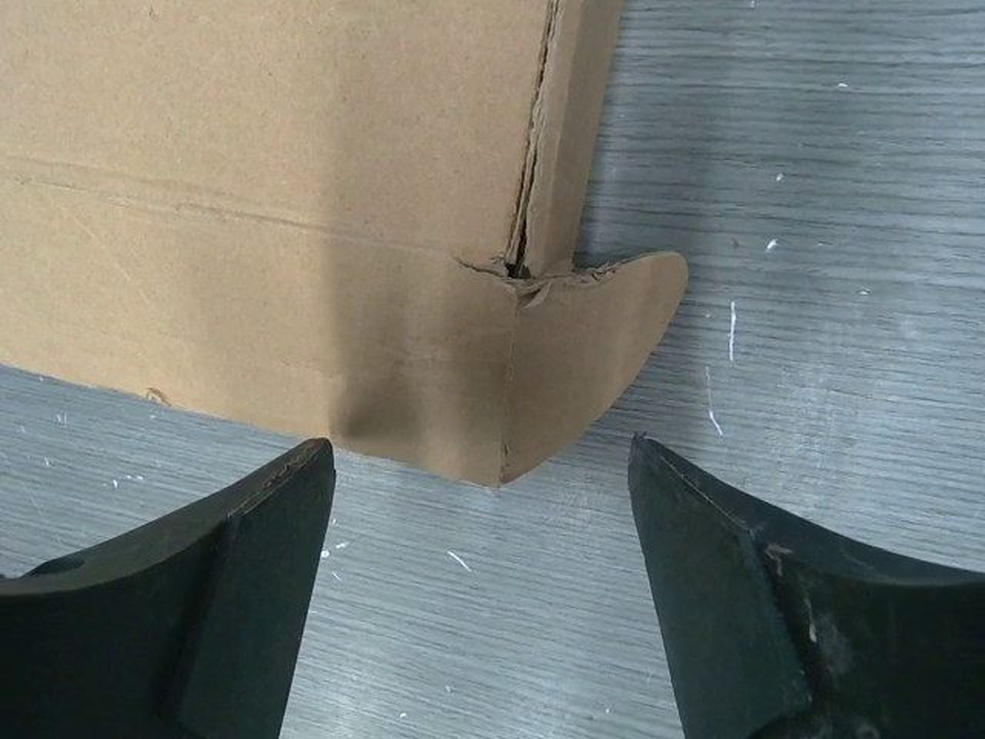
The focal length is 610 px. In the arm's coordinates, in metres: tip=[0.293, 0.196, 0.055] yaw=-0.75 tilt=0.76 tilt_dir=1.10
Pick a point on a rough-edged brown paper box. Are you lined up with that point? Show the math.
Rough-edged brown paper box: pixel (274, 207)
Where the gripper would land if lowered straight down: (475, 448)
Offset right in the image ≈ -0.040 m
Offset up in the image ≈ 0.057 m
Image right, in the arm's axes = (cos(yaw), sin(yaw)) = (cos(-0.75), sin(-0.75)) = (0.732, -0.682)
Image up, in the arm's axes = (-sin(yaw), cos(yaw)) = (0.682, 0.732)
Move = offset right × image right + offset up × image up = -0.040 × (0.732, -0.682) + 0.057 × (0.682, 0.732) = (0.010, 0.069) m
Target = tip + move = (0.293, 0.196) + (0.010, 0.069) = (0.303, 0.265) m
Distance to move = √(0.010² + 0.069²) = 0.070 m
Lined up (within 0.02 m)? 0.070 ≥ 0.02, so no
